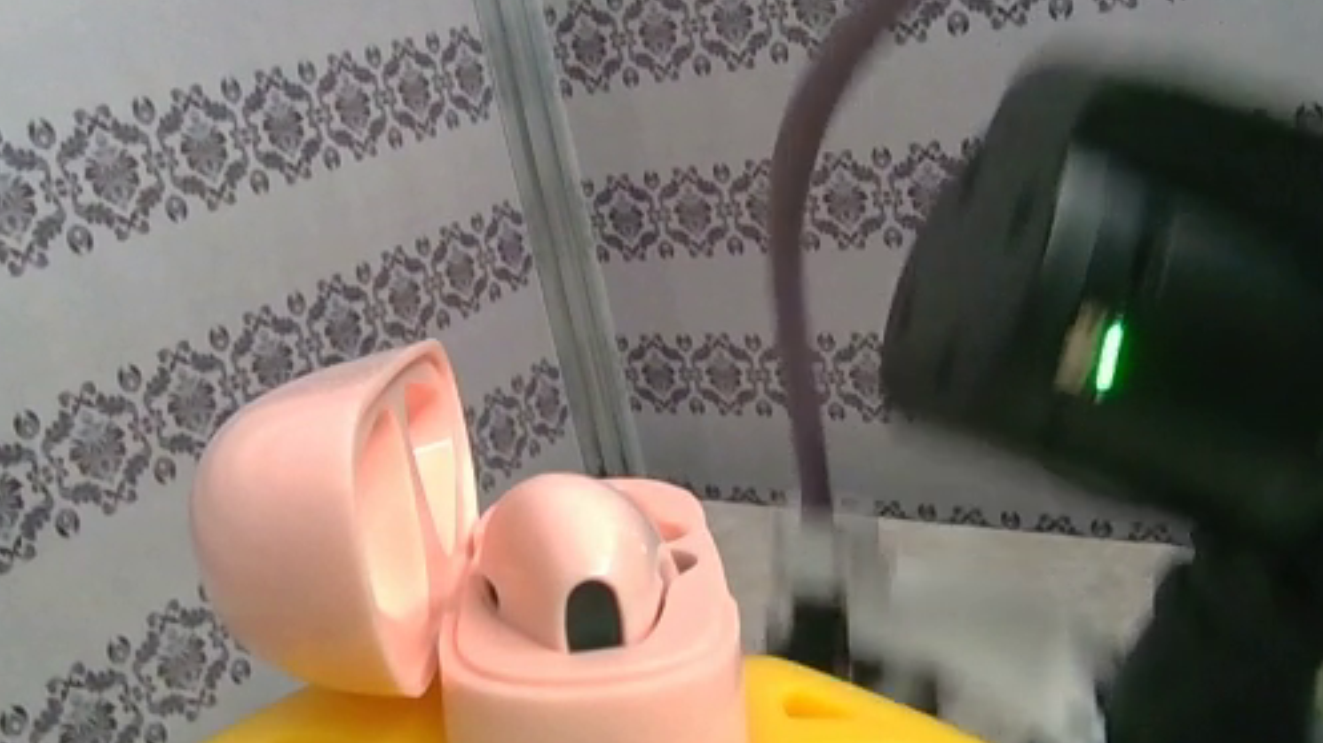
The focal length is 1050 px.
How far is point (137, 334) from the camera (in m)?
0.568
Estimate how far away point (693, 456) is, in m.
0.872
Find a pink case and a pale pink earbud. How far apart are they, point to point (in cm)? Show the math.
Pink case: at (347, 557), depth ≈ 6.7 cm
Pale pink earbud: at (573, 565), depth ≈ 6.6 cm
Difference in the image plane ≈ 1.4 cm
Depth difference = 6.7 - 6.6 = 0.1 cm
Distance = √(difference in the image plane² + depth difference²) = √(1.4² + 0.1²) = 1.4 cm
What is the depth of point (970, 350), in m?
0.164
